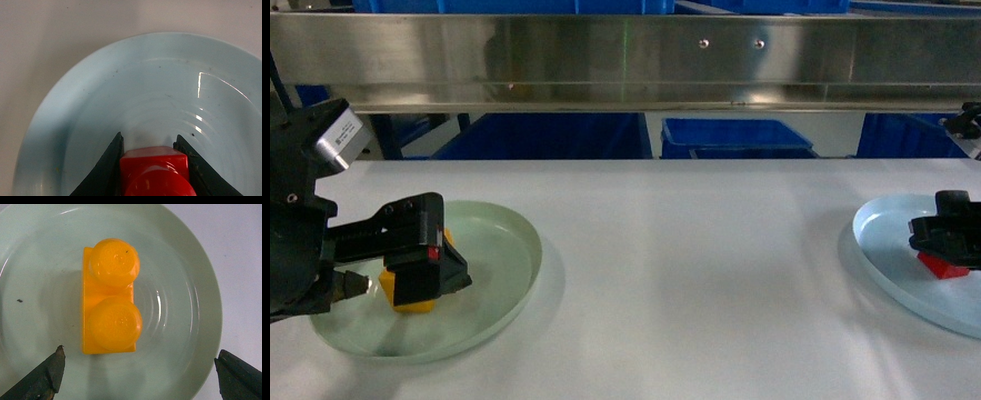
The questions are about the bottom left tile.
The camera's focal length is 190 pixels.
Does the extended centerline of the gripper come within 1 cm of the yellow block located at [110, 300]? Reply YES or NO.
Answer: NO.
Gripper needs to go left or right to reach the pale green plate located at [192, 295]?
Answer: right
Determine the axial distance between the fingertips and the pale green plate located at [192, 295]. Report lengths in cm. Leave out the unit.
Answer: 7.4
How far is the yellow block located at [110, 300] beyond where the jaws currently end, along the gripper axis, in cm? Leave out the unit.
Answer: 0.7
